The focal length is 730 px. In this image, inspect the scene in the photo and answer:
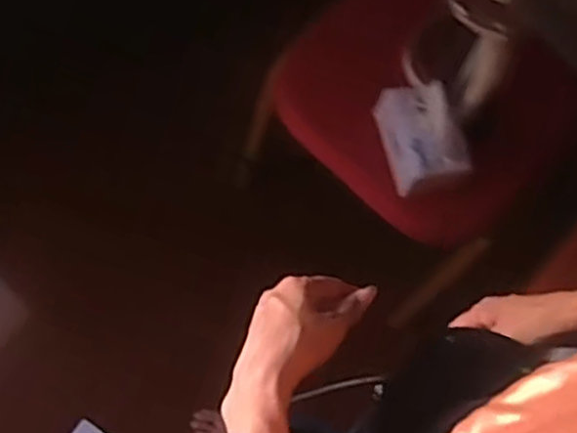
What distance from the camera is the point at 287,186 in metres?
1.538

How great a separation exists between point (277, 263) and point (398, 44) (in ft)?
1.672

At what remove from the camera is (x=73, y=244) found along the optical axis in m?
1.586

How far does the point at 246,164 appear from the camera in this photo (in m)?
1.520

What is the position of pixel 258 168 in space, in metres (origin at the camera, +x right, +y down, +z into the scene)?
(-0.065, -0.094, 1.524)

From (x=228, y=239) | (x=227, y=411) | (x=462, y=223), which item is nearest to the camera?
(x=227, y=411)

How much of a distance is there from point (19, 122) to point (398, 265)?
83.9 centimetres

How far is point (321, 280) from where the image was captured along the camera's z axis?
0.550m

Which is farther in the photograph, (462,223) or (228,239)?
(228,239)

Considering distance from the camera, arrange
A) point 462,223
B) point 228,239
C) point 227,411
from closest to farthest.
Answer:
point 227,411 < point 462,223 < point 228,239

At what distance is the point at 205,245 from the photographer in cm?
156.6

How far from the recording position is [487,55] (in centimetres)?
101.6

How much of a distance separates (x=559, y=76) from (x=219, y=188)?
2.193 feet

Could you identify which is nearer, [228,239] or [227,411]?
[227,411]

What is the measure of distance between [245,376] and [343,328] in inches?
3.39

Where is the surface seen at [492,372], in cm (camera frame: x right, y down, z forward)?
(15.8, 12.3, 57.3)

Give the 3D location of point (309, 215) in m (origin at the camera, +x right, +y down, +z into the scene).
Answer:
(0.040, 0.002, 1.557)

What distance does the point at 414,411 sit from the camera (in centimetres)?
55.8

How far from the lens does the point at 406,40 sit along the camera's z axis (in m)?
1.350

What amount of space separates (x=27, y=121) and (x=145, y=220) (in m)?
0.308

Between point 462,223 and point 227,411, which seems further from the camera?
point 462,223

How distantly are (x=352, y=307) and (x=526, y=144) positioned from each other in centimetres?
95.5

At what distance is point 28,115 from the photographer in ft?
4.801
